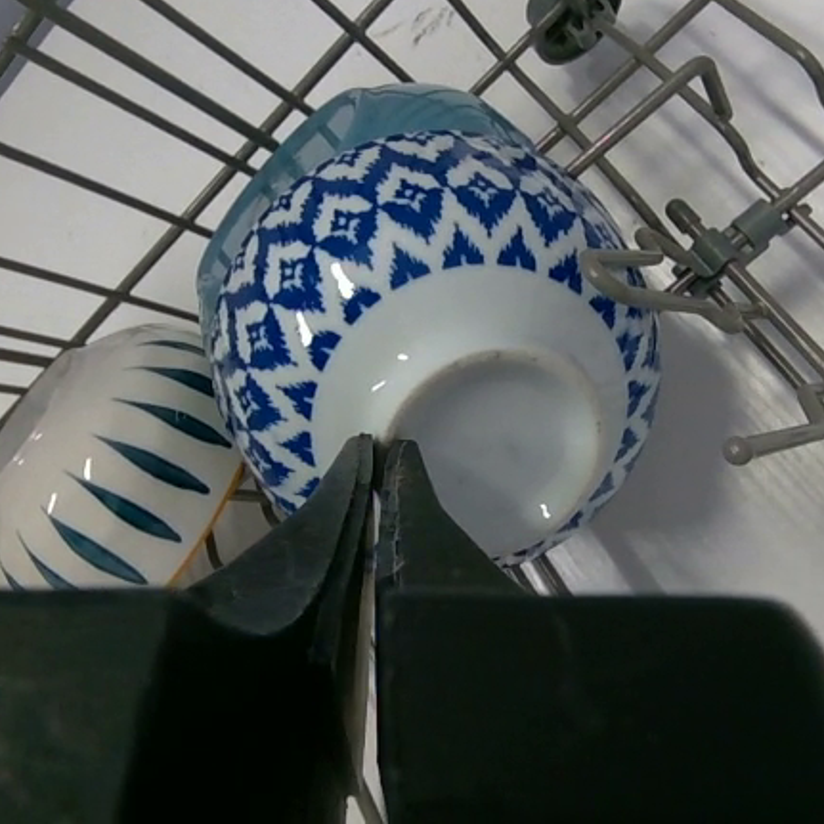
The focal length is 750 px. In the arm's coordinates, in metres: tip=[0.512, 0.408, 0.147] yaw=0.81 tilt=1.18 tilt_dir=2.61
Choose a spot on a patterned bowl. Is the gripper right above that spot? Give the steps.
Patterned bowl: at (434, 318)
Spot straight below the gripper: (580, 494)
Offset right in the image ~ 0.013 m (as if seen from straight overhead; perspective puts the point's pixel left of the landing spot)
Offset up in the image ~ 0.025 m
Image right, in the arm's axes = (cos(yaw), sin(yaw)) = (cos(0.81), sin(0.81)) = (0.689, 0.724)
Image up, in the arm's axes = (-sin(yaw), cos(yaw)) = (-0.724, 0.689)
Move = offset right * image right + offset up * image up = 0.013 * (0.689, 0.724) + 0.025 * (-0.724, 0.689) = (-0.009, 0.027) m
Target = tip + move = (0.512, 0.408) + (-0.009, 0.027) = (0.503, 0.435) m
Distance to move = sqrt((-0.009)**2 + 0.027**2) = 0.028 m
Lined up (within 0.02 m)? 0.028 >= 0.02, so no
